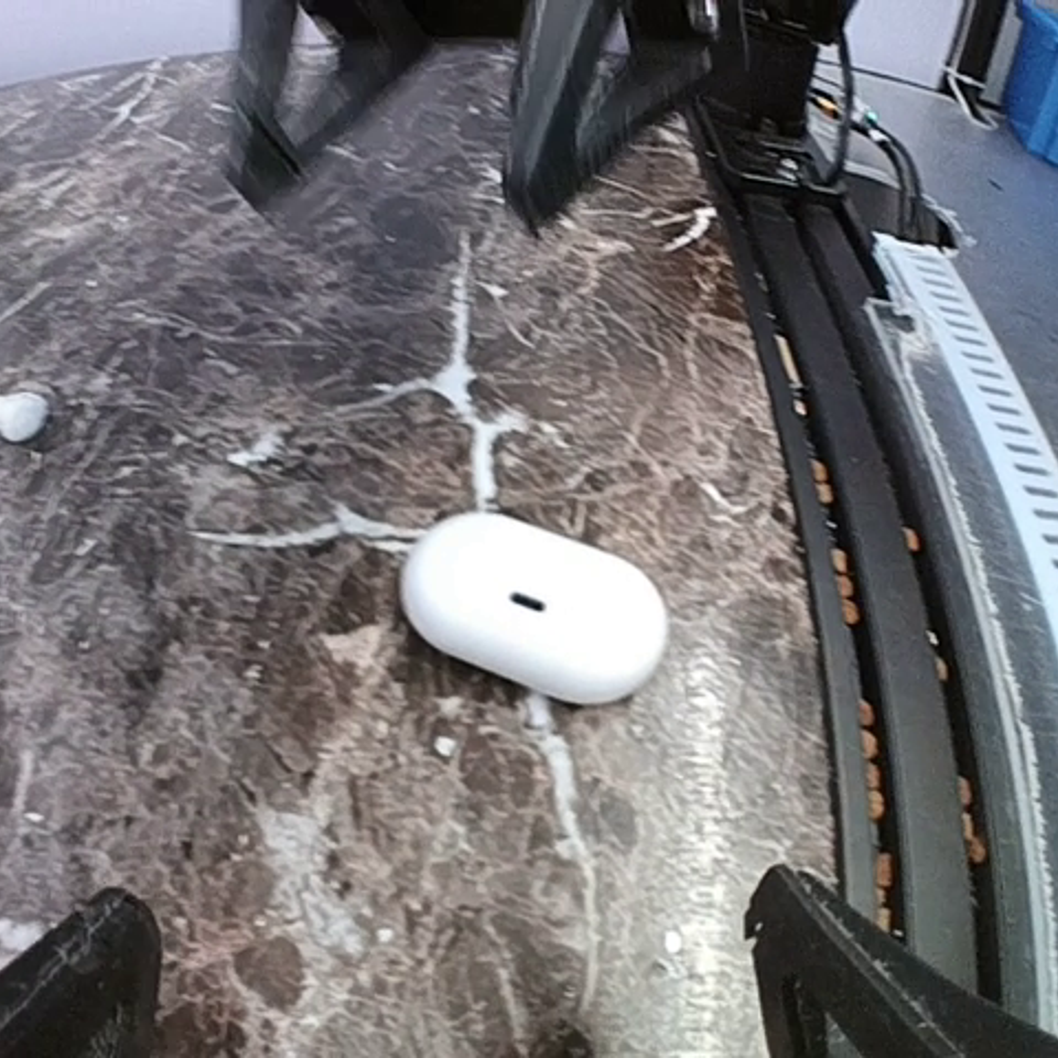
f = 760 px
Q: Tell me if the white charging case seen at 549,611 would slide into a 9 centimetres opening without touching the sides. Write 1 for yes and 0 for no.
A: 1
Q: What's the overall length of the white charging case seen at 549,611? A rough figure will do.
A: 0.07 metres.
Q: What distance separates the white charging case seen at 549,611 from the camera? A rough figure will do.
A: 0.17 metres.
